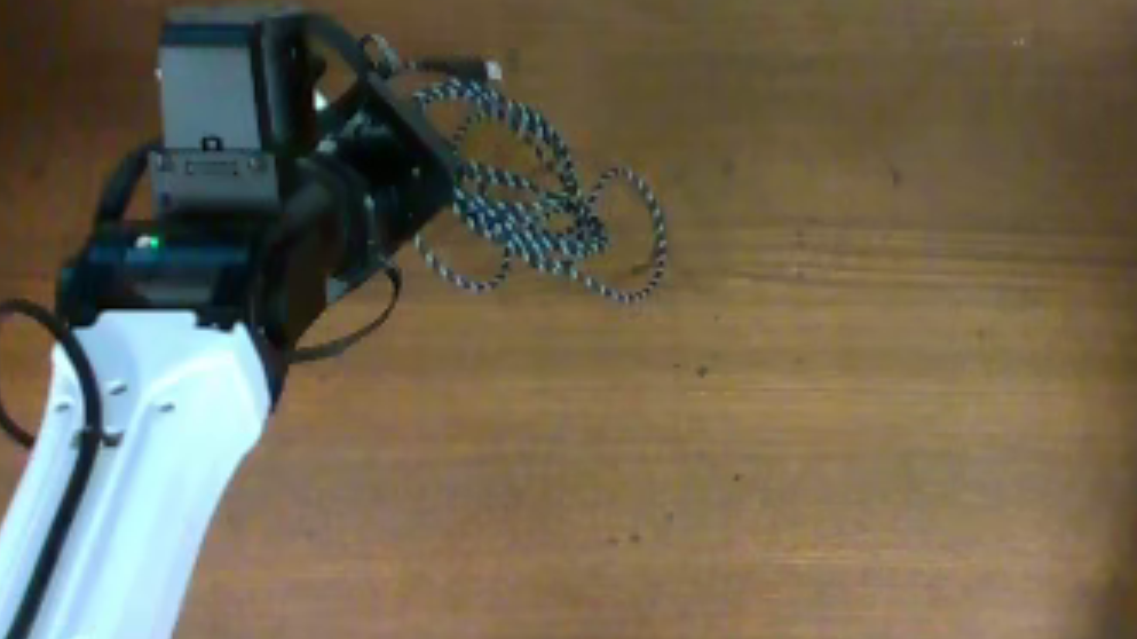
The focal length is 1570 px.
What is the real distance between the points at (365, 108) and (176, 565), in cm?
27.6
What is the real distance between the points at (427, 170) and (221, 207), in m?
0.13
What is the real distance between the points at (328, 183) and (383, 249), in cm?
7.0
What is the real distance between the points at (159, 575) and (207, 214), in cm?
17.3
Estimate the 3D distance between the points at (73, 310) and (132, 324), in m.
0.02
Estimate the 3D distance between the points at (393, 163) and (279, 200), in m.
0.12
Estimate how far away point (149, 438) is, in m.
0.51
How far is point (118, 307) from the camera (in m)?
0.55
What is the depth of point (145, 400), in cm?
52.3
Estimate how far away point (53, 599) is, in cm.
46.5
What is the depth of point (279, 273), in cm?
58.2
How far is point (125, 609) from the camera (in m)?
0.47
